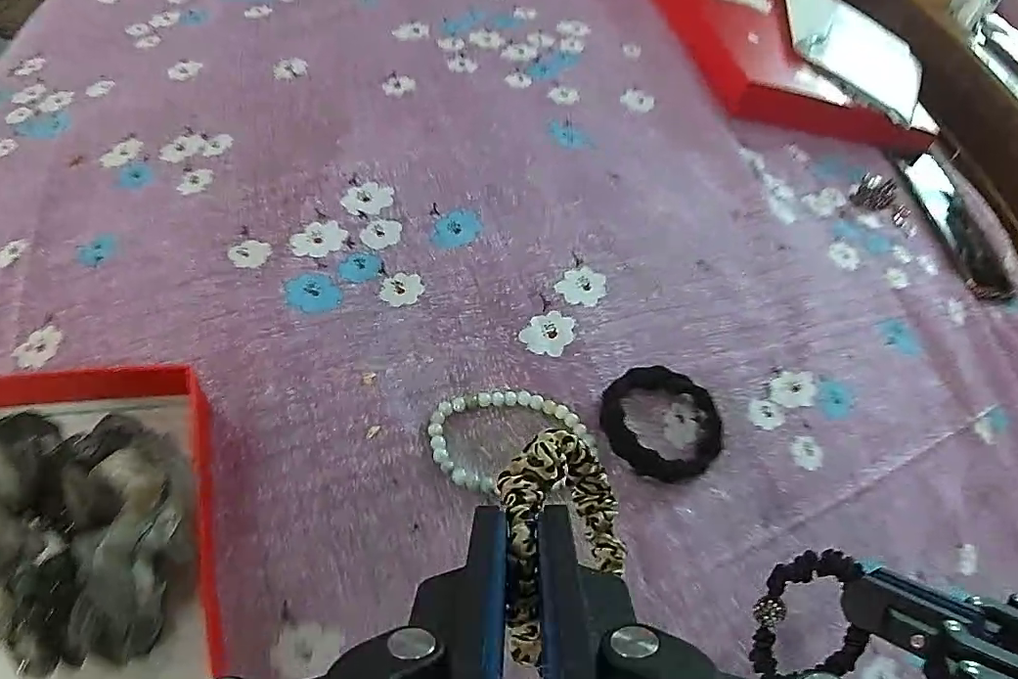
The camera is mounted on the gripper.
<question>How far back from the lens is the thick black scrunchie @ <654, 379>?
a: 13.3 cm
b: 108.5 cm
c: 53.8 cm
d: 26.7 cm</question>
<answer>d: 26.7 cm</answer>
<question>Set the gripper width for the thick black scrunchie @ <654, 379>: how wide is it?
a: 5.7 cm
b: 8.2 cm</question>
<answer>a: 5.7 cm</answer>
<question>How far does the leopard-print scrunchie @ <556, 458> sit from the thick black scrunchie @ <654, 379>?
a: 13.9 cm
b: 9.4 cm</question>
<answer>a: 13.9 cm</answer>
